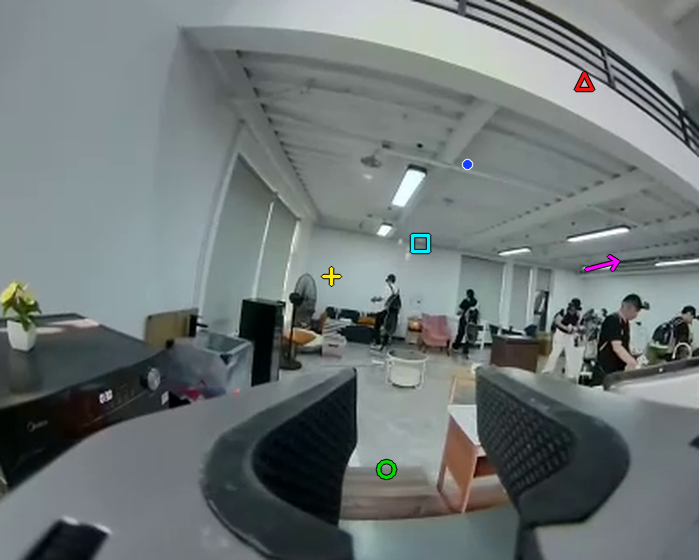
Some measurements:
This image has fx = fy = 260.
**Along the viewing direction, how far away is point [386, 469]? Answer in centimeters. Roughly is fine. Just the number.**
183

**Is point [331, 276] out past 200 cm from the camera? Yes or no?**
Yes

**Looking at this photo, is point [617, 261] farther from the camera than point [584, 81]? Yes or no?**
Yes

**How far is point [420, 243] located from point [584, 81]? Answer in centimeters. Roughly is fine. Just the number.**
466

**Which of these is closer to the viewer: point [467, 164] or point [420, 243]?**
point [467, 164]

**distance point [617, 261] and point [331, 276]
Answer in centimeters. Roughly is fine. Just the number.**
625

